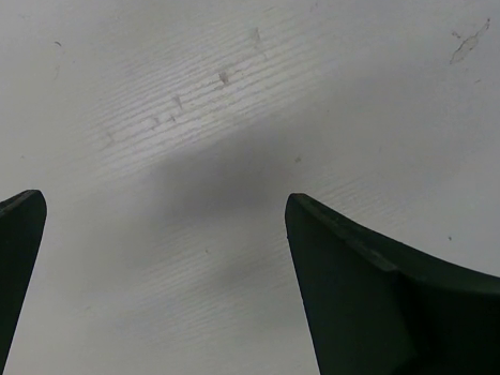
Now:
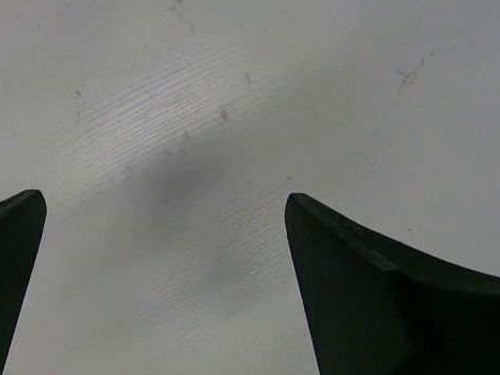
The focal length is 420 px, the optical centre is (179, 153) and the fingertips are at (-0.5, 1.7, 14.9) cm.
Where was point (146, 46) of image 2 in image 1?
out of view
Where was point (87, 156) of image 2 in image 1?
[65, 117]
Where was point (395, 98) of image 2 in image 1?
[446, 69]
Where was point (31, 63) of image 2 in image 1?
[9, 6]
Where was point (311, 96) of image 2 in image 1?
[334, 61]
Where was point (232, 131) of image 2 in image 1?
[233, 97]
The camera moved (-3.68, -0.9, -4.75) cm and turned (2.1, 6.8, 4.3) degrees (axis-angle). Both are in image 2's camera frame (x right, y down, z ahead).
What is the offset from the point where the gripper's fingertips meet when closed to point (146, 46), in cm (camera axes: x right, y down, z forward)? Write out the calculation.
In image 1: out of view, so can't triangulate
Depth ≈ 28.9 cm
Right of the camera = (x - centre x) · depth / focal length = (146 - 179) · 28.9 / 420 = -2.3 cm
Down from the camera = (y - centre y) · depth / focal length = (46 - 153) · 28.9 / 420 = -7.4 cm
Offset = (right, down, depth) - fingertips = (-2.3, -7.4, 28.9) - (-0.5, 1.7, 14.9) = (-1.8, -9.1, 14.0) cm
Would the fingertips close on that exact spot? no
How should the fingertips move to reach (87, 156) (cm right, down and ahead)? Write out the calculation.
In image 1: (65, 117)
Lens distortion: small
Corrected for the turn = (65, 117) rotated by (-2.1, -6.8, -4.3) degrees = (8, 142)
Parallax in x = 8 - 87 = -79 px
Pixels from centre = 8 - 179 = -171 px
Depth = (focal length · move right - pixels from centre · move ahead) / parallax = (420 · (-3.68) - (-171) · (-4.75)) / (-79) = (-1545.6 - 812.25) / (-79) = -2357.85 / (-79) = 29.8 cm
Right of the camera = (x - centre x) · depth / focal length = (87 - 179) · 29.8 / 420 = -6.5 cm
Down from the camera = (y - centre y) · depth / focal length = (156 - 153) · 29.8 / 420 = 0.2 cm
Offset = (right, down, depth) - fingertips = (-6.5, 0.2, 29.8) - (-0.5, 1.7, 14.9) = (-6.0, -1.5, 14.9) cm
Would the fingertips close on that exact spot? no
